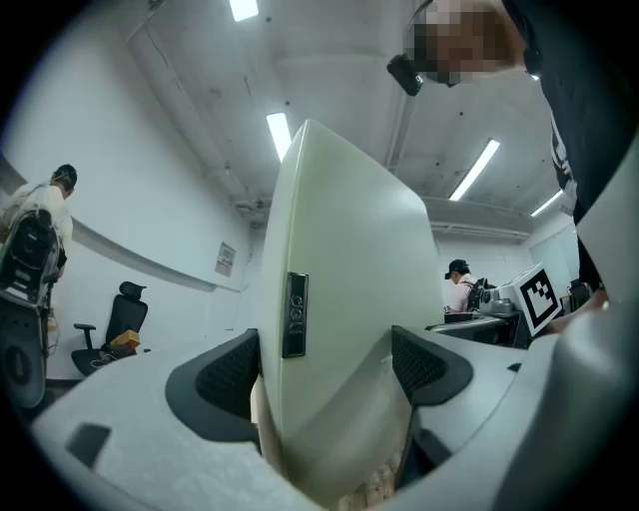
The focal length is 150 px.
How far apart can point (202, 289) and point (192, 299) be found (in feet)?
0.803

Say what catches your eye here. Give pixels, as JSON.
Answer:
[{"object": "panel", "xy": [349, 279]}]

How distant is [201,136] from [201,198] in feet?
2.928

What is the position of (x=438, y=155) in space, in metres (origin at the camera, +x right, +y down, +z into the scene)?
(2.122, -1.825, 2.046)

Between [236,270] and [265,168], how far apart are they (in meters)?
1.995

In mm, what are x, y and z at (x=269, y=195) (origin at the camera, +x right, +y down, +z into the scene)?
(-1043, -1176, 2754)

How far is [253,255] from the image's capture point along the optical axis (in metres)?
3.205

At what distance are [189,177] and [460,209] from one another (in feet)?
18.480

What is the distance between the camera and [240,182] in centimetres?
212.1

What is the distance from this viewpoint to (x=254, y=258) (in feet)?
10.421

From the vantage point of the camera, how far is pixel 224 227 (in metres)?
2.429

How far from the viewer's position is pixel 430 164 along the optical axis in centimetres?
225.2

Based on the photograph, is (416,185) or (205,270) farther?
(416,185)

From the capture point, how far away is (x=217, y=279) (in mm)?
2238

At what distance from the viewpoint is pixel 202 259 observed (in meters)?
1.931

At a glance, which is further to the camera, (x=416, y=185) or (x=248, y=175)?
(x=416, y=185)

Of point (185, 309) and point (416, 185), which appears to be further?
point (416, 185)

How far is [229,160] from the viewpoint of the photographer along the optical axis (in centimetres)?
189.7
